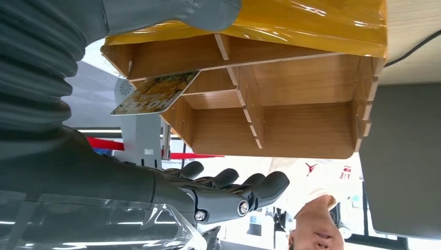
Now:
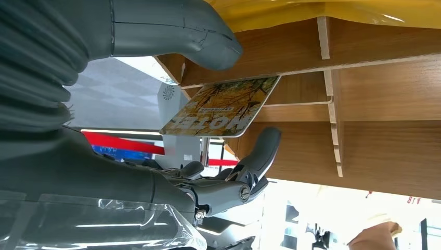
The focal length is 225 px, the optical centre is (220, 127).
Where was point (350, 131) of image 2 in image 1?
[268, 113]
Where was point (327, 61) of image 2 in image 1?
[228, 61]
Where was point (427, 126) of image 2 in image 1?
[317, 108]
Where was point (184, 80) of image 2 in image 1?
[131, 75]
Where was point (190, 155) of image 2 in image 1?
[151, 150]
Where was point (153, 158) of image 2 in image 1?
[112, 154]
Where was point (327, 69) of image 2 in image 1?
[229, 66]
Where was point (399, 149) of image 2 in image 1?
[300, 125]
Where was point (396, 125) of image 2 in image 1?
[299, 108]
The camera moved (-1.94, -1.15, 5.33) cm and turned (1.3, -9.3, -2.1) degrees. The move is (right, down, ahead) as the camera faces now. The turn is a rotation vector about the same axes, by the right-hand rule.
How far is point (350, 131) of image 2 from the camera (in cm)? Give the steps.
Match in image 1: (268, 113)
Lens distortion: small
Without the rotation = (268, 113) rotated by (-1.3, 9.3, 2.1) degrees = (308, 120)
Shift in x = 308 − 350 = -42 px
Pixels from centre = 308 − 220 = 88 px
Depth = (focal length × move right − pixels from centre × move ahead) / shift = (225 × (-1.94) − 88 × 5.33) / (-42) = (-436.5 − 469.04) / (-42) = -905.54 / (-42) = 21.6 cm
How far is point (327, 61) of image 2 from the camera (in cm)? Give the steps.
Match in image 1: (228, 61)
Lens distortion: small
Without the rotation = (228, 61) rotated by (-1.3, 9.3, 2.1) degrees = (267, 66)
Shift in x = 267 − 327 = -60 px
Pixels from centre = 267 − 220 = 47 px
Depth = (focal length × move right − pixels from centre × move ahead) / shift = (225 × (-1.94) − 47 × 5.33) / (-60) = (-436.5 − 250.51) / (-60) = -687.01 / (-60) = 11.5 cm
